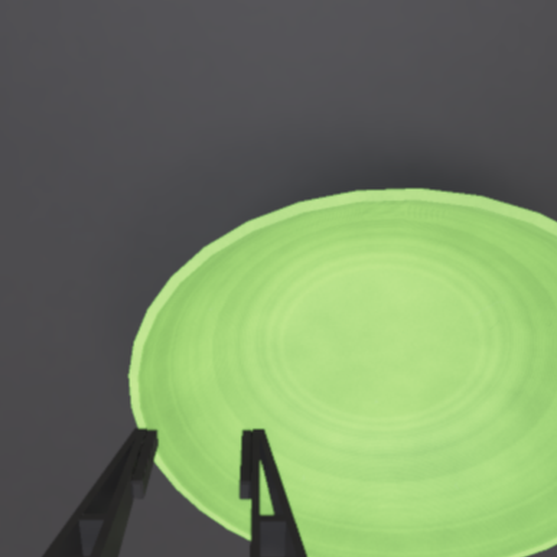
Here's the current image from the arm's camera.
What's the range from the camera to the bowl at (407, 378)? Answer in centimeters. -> 23.9
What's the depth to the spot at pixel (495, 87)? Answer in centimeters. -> 17.8
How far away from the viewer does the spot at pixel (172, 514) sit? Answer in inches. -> 12.5
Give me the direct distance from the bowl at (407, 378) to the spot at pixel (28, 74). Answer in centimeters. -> 18.0
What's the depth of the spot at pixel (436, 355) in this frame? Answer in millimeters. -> 230
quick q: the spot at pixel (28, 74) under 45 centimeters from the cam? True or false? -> True.
